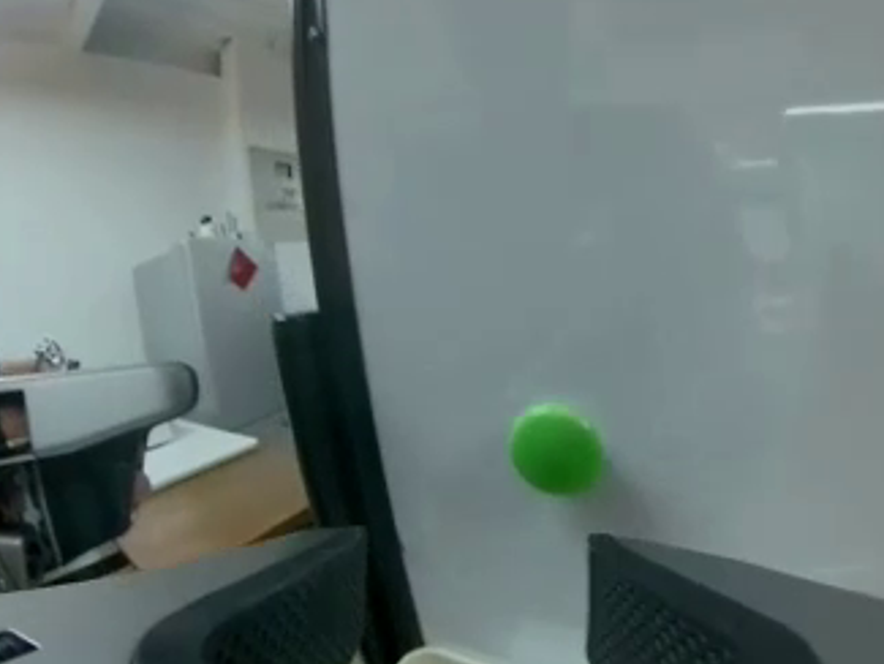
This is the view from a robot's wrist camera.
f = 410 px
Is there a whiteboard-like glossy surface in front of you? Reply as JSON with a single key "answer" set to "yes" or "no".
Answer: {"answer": "yes"}
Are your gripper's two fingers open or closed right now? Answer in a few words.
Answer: They are open
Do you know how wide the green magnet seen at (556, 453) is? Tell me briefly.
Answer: 0.035 m, roughly.
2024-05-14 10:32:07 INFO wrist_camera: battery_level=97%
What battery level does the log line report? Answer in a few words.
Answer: 97%
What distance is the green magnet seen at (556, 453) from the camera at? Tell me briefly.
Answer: I'd estimate 0.143 m.
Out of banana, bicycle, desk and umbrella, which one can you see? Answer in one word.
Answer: Desk
